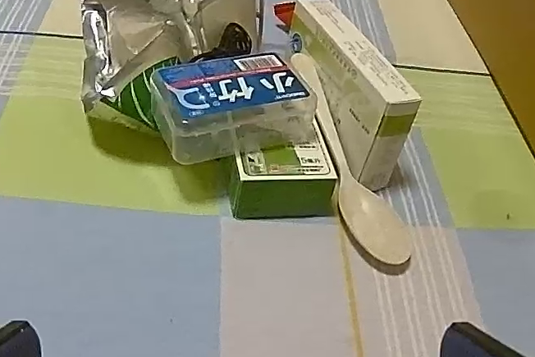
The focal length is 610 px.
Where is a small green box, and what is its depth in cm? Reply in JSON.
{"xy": [282, 180], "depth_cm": 32.6}
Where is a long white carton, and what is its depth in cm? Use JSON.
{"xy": [358, 78], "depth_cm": 34.1}
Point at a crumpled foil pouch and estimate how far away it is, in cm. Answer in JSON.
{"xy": [125, 41], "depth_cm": 39.7}
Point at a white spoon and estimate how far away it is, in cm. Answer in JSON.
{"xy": [367, 197], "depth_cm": 34.9}
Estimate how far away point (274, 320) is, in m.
0.296
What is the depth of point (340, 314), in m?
0.303
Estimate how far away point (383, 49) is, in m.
0.481
